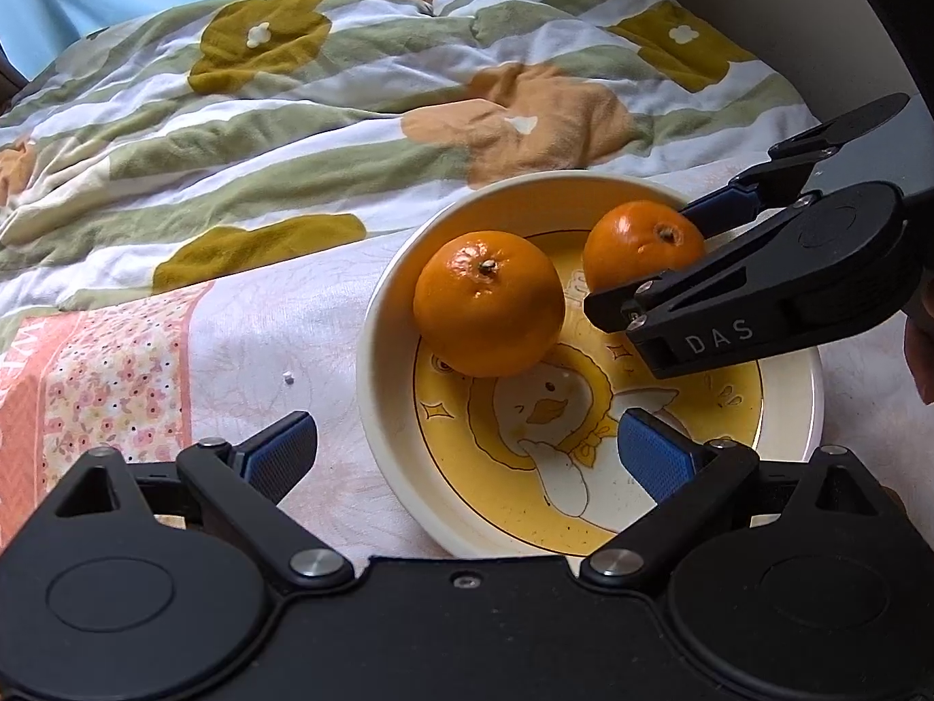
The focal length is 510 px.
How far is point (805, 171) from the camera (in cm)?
16.2
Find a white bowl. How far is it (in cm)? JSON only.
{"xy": [488, 497], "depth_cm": 19.2}
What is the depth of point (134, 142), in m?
0.613
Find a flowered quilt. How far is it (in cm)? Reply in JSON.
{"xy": [204, 141], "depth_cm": 60.8}
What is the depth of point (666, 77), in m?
0.652
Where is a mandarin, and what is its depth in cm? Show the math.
Pixel: (488, 294)
Endpoints: (413, 303), (564, 303)
Apparent span = 564 − 413 = 151 px
Real span ≈ 6.1 cm
Distance from the camera = focal length × real span / apparent span = 510 × 6.1 / 151 = 20.6 cm
